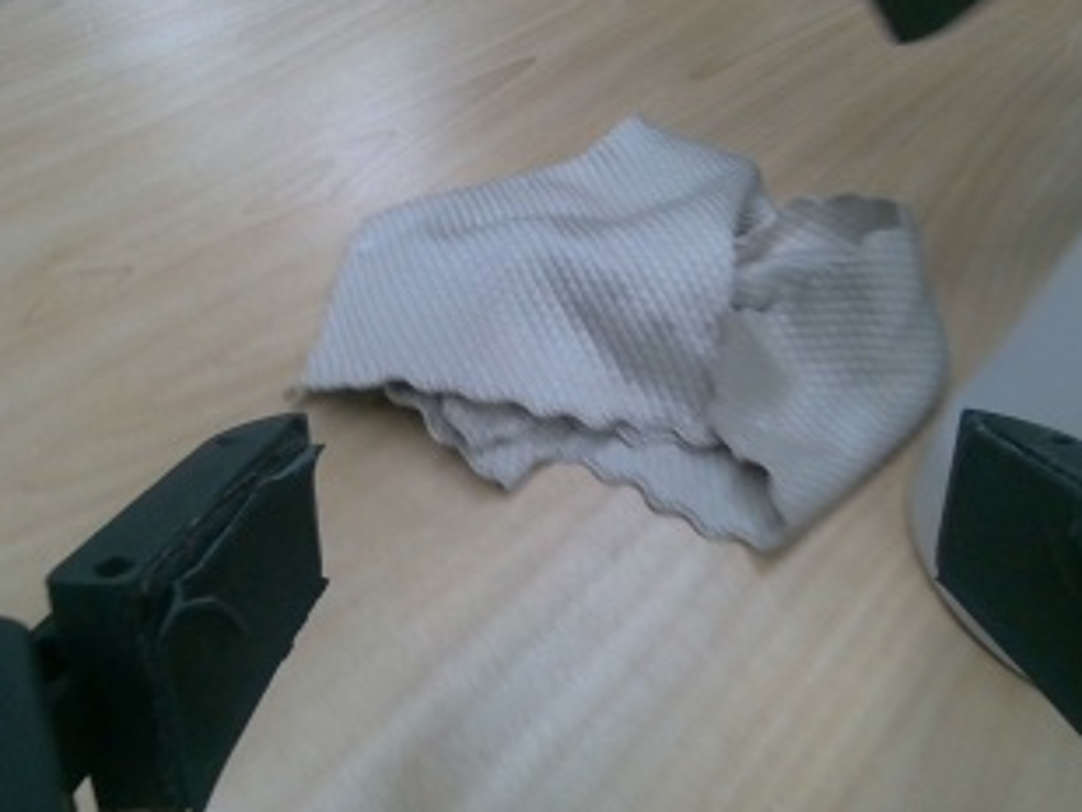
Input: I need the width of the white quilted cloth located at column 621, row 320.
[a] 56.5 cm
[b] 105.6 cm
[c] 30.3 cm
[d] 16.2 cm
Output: d
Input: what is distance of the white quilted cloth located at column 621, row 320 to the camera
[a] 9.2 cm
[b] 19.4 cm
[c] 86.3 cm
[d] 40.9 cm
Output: b
